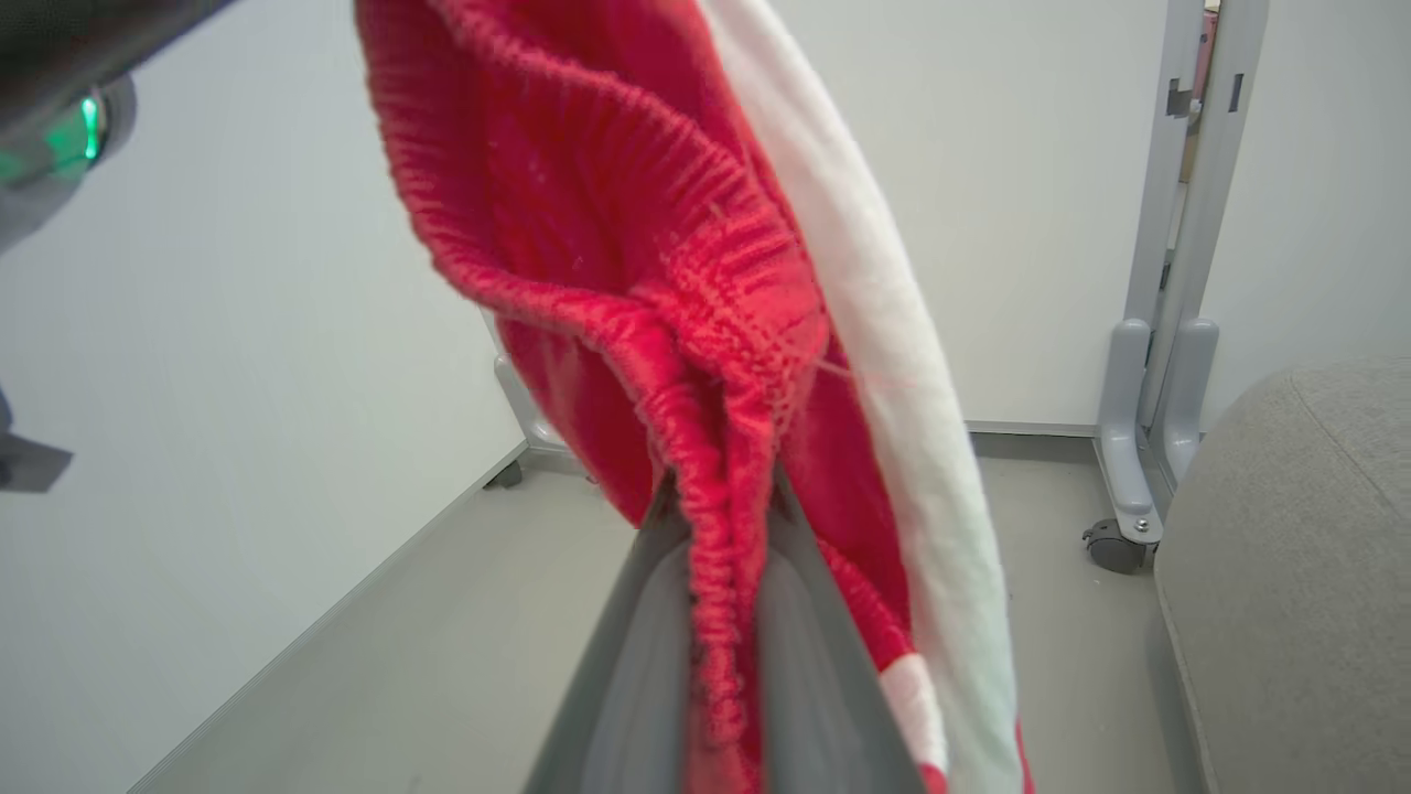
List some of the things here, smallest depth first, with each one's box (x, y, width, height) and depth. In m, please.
- white partition panel: [774, 0, 392, 428], 0.610 m
- white partition panel: [0, 0, 524, 794], 0.624 m

